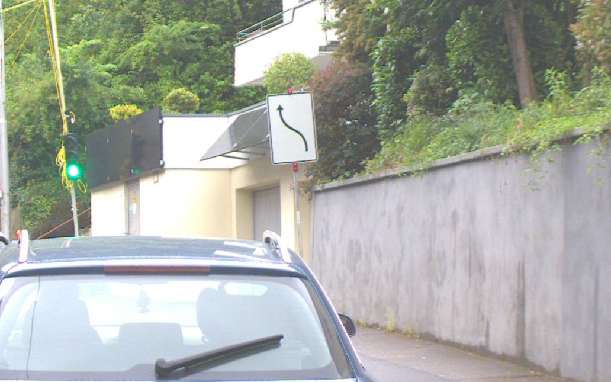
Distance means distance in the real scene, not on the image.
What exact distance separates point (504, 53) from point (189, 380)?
17.2 metres

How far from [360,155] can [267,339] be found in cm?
2098

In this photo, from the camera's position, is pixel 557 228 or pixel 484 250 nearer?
pixel 557 228

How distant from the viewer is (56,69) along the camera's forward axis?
48538 mm

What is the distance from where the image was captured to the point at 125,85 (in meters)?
48.0

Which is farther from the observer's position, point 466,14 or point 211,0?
point 211,0

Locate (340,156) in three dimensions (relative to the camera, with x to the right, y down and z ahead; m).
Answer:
(0.47, -0.47, 27.68)

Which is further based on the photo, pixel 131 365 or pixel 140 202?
pixel 140 202

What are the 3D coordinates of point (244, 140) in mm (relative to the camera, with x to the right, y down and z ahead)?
(-1131, -920, 37469)

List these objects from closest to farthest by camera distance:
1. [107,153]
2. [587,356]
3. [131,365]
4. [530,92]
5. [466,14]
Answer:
[131,365]
[587,356]
[530,92]
[466,14]
[107,153]

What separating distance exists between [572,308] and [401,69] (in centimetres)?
959

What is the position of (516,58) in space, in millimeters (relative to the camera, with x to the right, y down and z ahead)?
(2360, -1466, 22922)

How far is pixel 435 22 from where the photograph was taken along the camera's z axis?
2489 centimetres

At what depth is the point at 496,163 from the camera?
1960cm

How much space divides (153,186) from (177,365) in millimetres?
33121

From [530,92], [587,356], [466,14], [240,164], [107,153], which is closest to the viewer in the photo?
[587,356]

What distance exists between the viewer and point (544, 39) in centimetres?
2284

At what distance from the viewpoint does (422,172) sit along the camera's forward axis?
22.4 metres

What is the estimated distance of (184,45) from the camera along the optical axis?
48.7 meters

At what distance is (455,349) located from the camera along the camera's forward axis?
65.2 ft

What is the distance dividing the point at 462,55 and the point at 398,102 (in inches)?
66.8

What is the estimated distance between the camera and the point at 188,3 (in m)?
50.2

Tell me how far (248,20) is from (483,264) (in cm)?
3072
